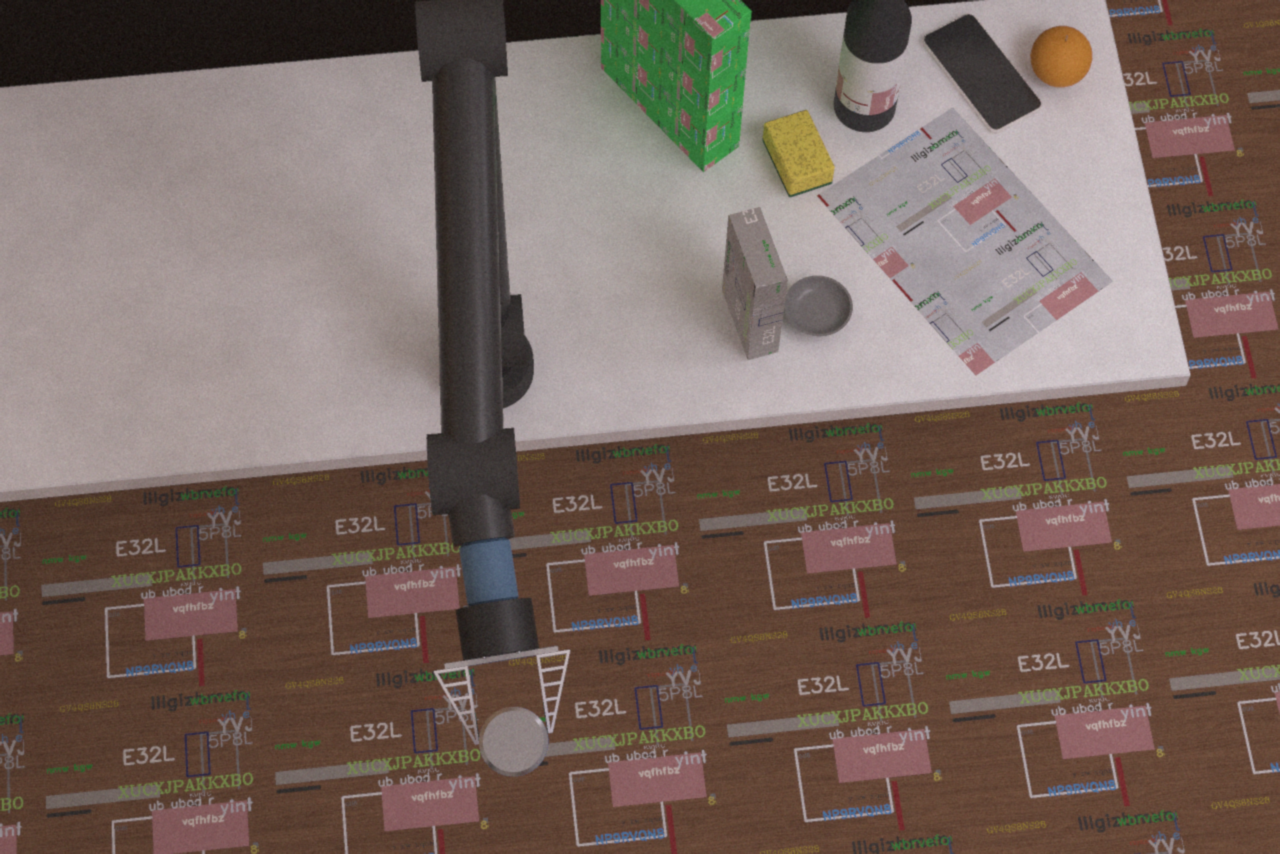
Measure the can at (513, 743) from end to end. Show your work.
Actual span ≈ 6.4 cm
Endpoints: (513, 707), (513, 775)
Span in pixels = 775 - 707 = 68 px
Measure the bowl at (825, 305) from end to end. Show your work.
Actual span ≈ 7.8 cm
Endpoints: (785, 305), (852, 305)
Span in pixels = 852 - 785 = 67 px
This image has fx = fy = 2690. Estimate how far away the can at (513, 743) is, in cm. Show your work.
Distance = focal length · actual span / span in pixels = 2690 · 6.4 / 68 = 253.2 cm
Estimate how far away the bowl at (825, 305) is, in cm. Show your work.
Distance = focal length · actual span / span in pixels = 2690 · 7.8 / 67 = 313.2 cm
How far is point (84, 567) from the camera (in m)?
3.653
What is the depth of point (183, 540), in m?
3.672
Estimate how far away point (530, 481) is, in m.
3.717
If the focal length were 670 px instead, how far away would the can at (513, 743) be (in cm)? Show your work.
Distance = focal length · actual span / span in pixels = 670 · 6.4 / 68 = 63.1 cm
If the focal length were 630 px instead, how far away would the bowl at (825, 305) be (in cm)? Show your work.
Distance = focal length · actual span / span in pixels = 630 · 7.8 / 67 = 73.3 cm
